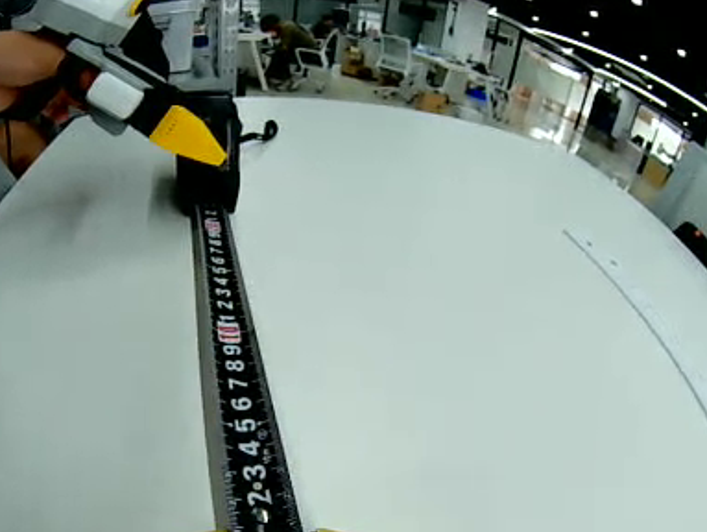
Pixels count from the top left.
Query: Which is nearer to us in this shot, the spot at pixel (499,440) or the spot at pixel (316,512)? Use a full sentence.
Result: The nearer to the camera, of the spot at pixel (499,440) and the spot at pixel (316,512), is the spot at pixel (316,512).
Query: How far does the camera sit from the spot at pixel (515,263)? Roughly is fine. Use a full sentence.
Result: From the look of it, the spot at pixel (515,263) is 30 centimeters from the camera.
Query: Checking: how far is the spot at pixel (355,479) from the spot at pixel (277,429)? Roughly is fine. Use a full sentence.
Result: distance from the spot at pixel (355,479) to the spot at pixel (277,429) is roughly 4 centimeters
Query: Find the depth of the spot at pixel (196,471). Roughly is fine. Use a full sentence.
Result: The camera sees the spot at pixel (196,471) at a depth of 12 centimeters.
